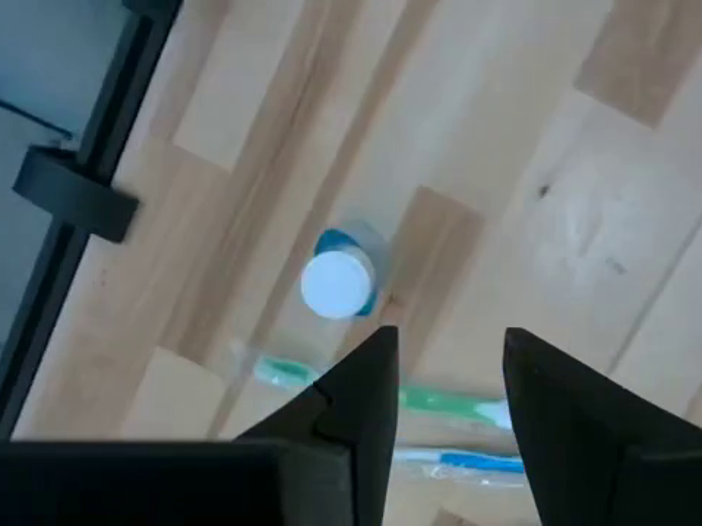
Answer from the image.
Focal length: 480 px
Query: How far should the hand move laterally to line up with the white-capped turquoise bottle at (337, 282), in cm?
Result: Left by 3.3 centimetres.
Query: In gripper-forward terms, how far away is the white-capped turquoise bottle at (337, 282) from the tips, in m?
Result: 0.044 metres.
